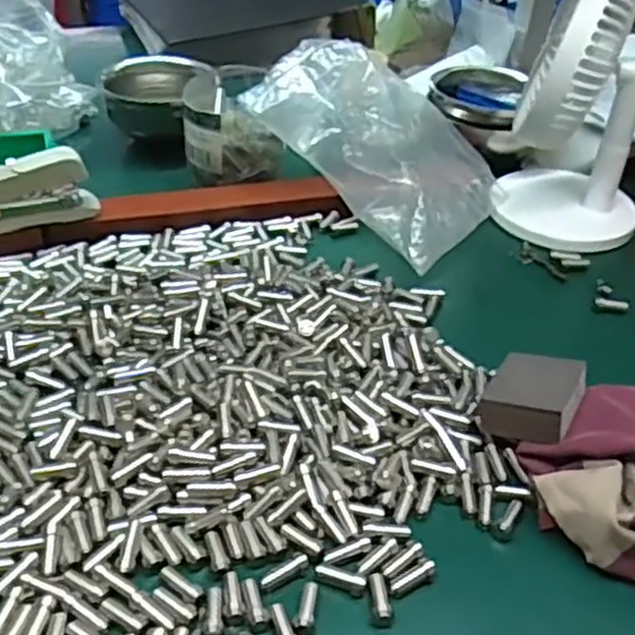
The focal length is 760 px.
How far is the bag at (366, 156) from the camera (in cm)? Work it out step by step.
Opposite edges: (284, 55), (469, 234)
Real size: about 23.5 cm
Apparent size = sqrt((469 - 284)^2 + (234 - 55)^2) = 257 px
Depth = focal length * real size / apparent size = 760 * 23.5 / 257 = 69.5 cm
